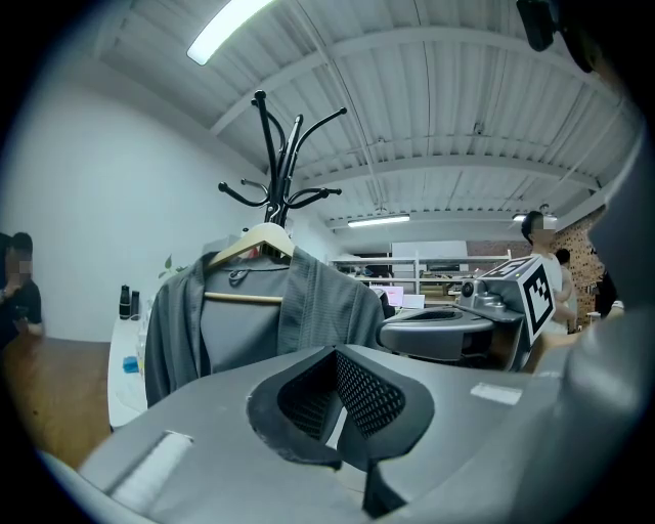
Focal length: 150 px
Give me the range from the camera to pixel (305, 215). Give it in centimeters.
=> 248.8 cm
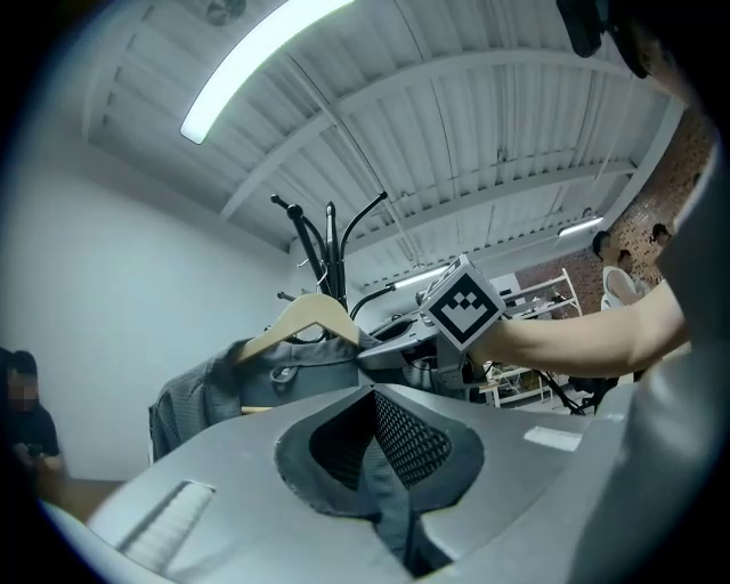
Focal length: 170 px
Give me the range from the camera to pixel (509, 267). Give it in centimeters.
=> 282.2 cm
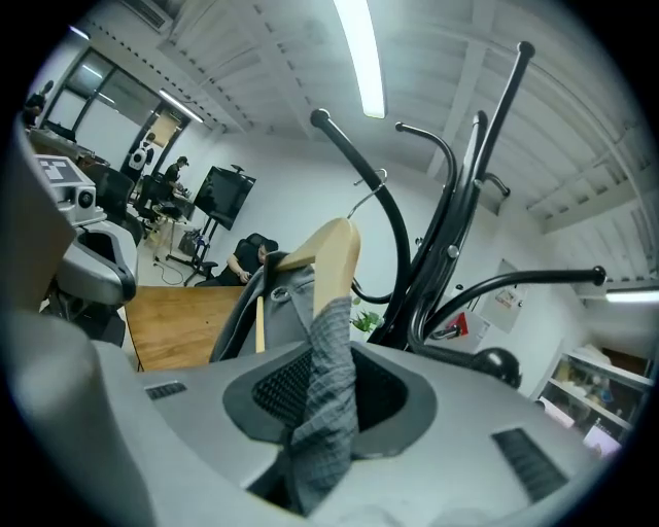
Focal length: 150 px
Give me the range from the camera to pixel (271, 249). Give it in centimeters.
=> 146.3 cm
